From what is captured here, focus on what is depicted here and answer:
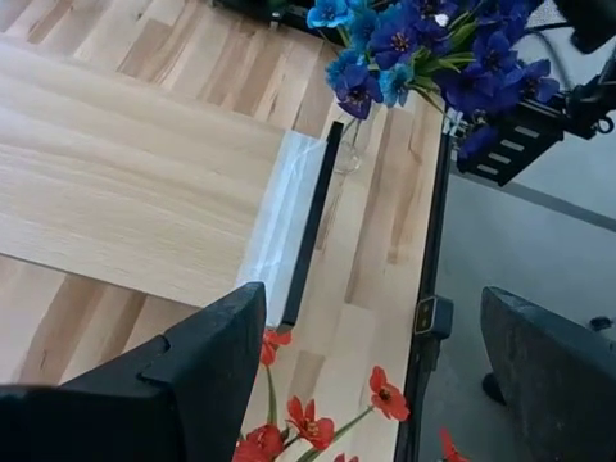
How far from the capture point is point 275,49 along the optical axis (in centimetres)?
65.4

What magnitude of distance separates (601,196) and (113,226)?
2106mm

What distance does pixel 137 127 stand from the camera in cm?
39.1

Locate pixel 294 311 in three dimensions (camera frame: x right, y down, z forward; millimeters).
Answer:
(-10, 62, 321)

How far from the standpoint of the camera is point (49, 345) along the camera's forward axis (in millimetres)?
439

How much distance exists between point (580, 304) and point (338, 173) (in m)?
1.458

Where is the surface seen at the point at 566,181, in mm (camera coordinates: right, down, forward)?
(1184, -227, 1805)

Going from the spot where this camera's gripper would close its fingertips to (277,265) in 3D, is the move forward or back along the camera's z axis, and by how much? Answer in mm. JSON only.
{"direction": "forward", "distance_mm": 255}

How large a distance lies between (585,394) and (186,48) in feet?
2.193

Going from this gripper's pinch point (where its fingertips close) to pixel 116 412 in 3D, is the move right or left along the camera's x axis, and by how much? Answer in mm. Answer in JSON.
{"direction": "left", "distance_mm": 39}

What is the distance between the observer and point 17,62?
0.394 meters

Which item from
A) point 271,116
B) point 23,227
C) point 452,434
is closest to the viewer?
point 23,227

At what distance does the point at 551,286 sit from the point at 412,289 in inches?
52.06

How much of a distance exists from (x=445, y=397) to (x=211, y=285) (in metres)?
1.202

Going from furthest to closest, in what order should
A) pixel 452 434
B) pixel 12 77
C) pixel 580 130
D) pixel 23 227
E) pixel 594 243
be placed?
1. pixel 594 243
2. pixel 452 434
3. pixel 580 130
4. pixel 12 77
5. pixel 23 227

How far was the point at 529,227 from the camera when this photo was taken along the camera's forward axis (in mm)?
1657

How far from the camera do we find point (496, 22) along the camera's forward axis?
243 millimetres

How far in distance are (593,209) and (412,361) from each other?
174.2 cm

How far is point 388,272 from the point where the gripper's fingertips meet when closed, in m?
0.437

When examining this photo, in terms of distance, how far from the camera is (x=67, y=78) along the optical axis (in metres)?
0.397

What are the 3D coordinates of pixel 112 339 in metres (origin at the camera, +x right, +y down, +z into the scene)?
(-0.204, 0.114, 0.451)

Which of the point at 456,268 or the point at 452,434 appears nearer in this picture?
the point at 452,434

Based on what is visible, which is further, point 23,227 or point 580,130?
point 580,130

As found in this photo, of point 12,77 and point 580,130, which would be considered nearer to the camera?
point 12,77

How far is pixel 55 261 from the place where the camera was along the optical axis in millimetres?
336

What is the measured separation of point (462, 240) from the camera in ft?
5.155

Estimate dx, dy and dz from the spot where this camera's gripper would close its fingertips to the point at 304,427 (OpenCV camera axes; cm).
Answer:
(-2.1, 9.0, 12.4)
